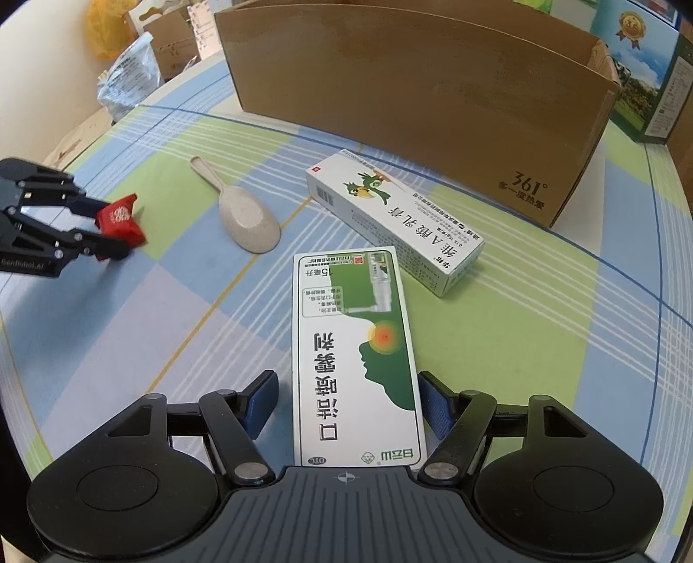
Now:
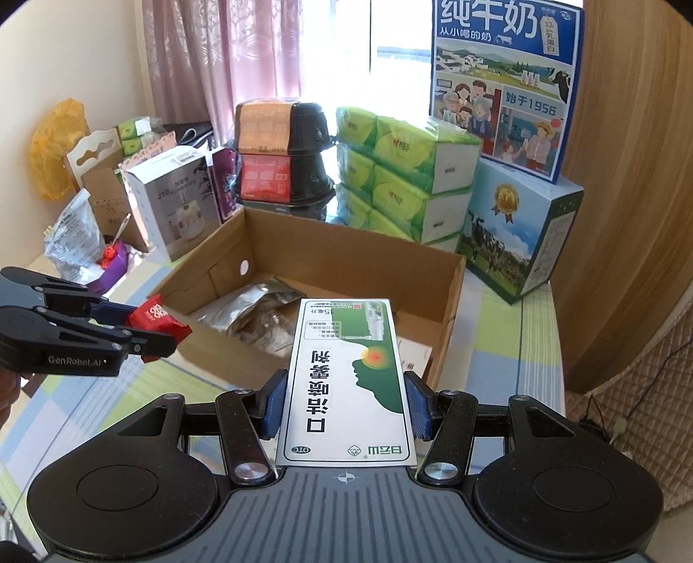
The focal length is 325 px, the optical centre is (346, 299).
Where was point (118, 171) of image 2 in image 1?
[189, 19]
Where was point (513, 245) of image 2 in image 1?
[640, 73]
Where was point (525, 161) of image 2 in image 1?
[648, 3]
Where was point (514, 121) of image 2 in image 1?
out of view
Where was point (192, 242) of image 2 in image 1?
hidden
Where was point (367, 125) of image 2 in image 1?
out of view
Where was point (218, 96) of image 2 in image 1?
out of view
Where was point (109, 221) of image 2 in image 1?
[172, 65]
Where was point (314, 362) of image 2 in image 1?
moved
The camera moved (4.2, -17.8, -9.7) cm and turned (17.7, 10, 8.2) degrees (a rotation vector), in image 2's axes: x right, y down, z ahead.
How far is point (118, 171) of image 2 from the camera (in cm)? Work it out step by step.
Same point in image 1: (189, 19)
Lens distortion: too large to triangulate
Depth by eye ≈ 91.6 cm
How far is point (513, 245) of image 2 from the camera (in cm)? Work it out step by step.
Same point in image 1: (640, 73)
Lens distortion: too large to triangulate
Depth by eye ≈ 44.4 cm
